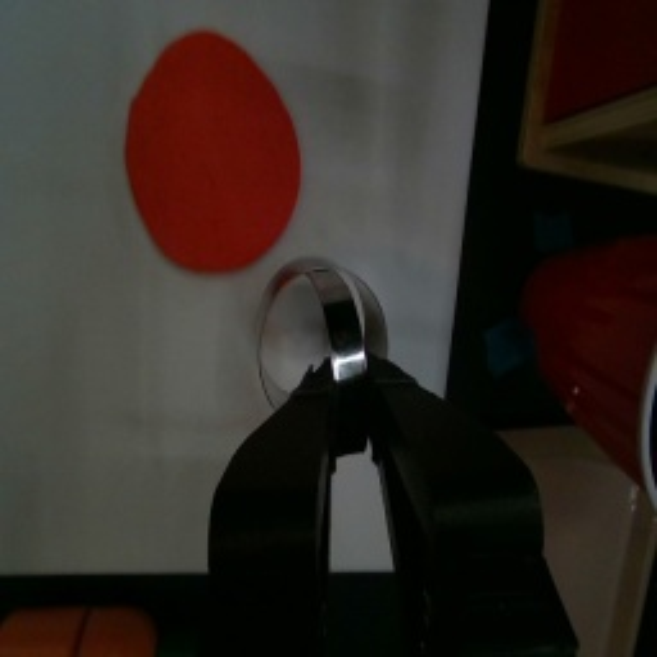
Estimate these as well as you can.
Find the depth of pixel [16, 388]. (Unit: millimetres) Estimated at 221 mm.
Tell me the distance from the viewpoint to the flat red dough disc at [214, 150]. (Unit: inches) Roughly 8.7 in from the viewpoint.
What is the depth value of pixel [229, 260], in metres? It's roughly 0.229 m from the lens.
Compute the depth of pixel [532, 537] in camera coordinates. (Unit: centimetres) Close to 7.1 cm.
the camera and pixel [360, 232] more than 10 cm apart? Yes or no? yes
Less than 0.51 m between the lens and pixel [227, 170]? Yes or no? yes
